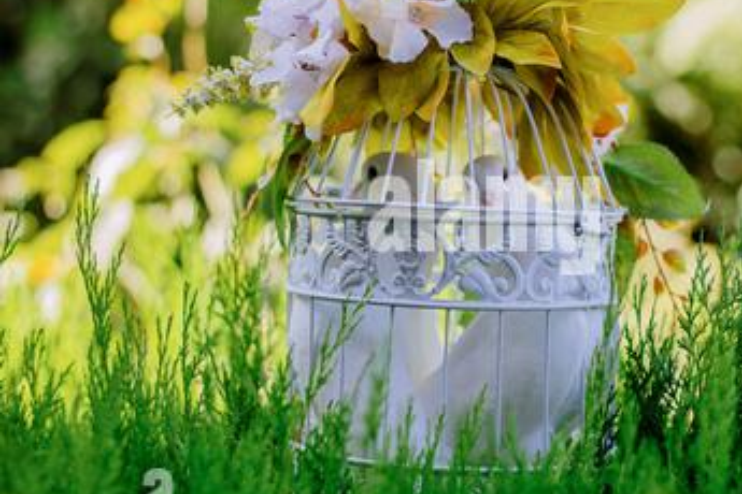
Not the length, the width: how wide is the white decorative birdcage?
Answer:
0.24 meters
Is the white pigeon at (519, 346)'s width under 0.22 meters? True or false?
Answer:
true
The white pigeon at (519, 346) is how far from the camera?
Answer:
1.34 meters
